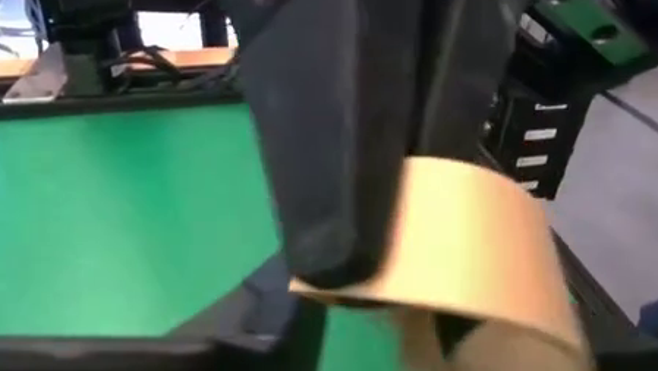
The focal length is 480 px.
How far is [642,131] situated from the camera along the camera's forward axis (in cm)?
203.1

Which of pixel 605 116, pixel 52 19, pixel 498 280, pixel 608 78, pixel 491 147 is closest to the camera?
pixel 498 280

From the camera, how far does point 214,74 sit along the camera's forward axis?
525mm

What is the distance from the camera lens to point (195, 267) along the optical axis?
1.077 ft

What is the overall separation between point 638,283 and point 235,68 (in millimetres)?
1343

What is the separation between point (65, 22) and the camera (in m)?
0.441

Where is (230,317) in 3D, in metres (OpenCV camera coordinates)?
(-0.013, 0.017, 0.063)

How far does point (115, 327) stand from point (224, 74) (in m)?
0.305

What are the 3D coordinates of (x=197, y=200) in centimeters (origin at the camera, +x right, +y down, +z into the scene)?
(-10.6, 1.1, 38.6)

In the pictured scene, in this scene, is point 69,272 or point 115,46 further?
point 115,46

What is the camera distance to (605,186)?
1.695 m

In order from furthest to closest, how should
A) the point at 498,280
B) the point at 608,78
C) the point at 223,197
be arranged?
the point at 223,197 > the point at 608,78 > the point at 498,280

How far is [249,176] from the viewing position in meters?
0.410

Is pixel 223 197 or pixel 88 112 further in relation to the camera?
pixel 88 112

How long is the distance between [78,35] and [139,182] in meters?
0.179

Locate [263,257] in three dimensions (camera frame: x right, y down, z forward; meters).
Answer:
(-0.046, 0.050, 0.337)

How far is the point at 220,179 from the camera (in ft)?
1.338

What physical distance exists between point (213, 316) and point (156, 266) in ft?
0.939

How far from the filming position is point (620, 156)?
1.872 meters

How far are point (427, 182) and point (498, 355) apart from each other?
0.039m

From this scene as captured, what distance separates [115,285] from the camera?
314 mm

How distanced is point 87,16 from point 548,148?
55.6 centimetres

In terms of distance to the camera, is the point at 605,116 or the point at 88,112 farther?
the point at 605,116
